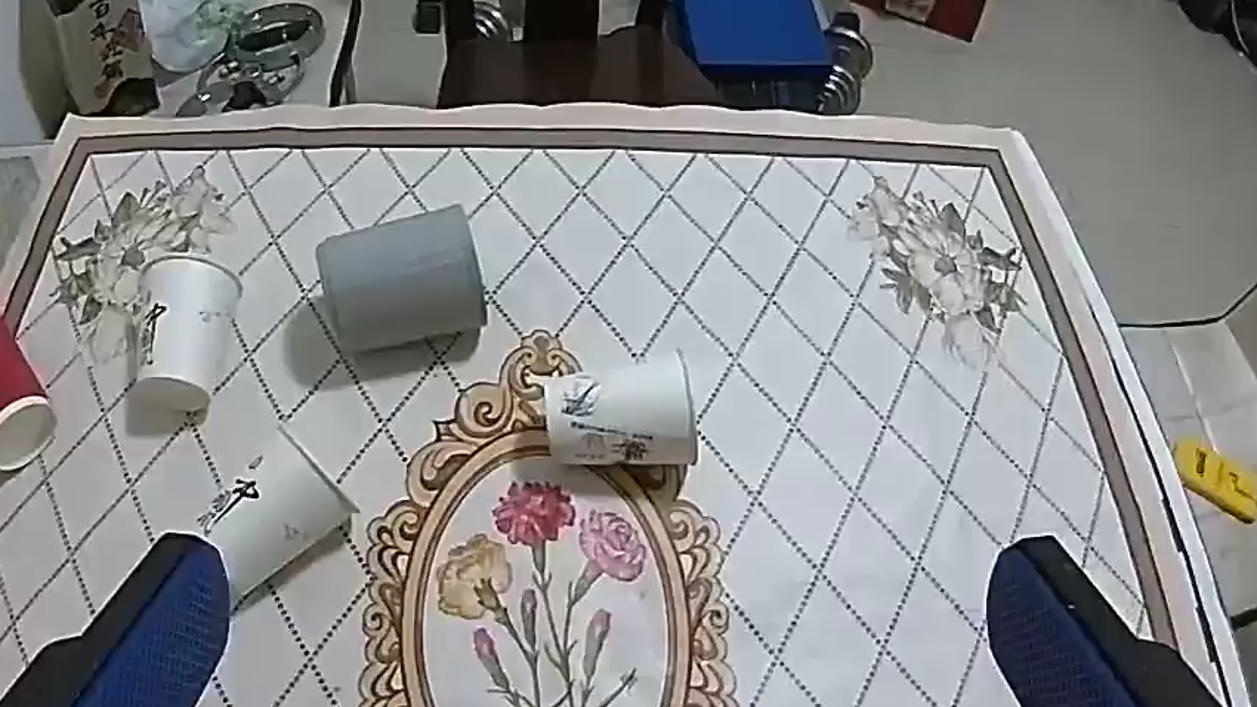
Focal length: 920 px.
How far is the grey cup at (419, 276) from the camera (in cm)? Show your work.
Real span ≈ 10.2 cm
Endpoints: (324, 297), (477, 264)
Apparent span = √((477 - 324)² + (297 - 264)²) = 157 px
Distance = focal length × real span / apparent span = 920 × 10.2 / 157 = 59.8 cm
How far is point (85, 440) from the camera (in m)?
0.560
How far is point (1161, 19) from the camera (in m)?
2.508
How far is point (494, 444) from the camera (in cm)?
59.0
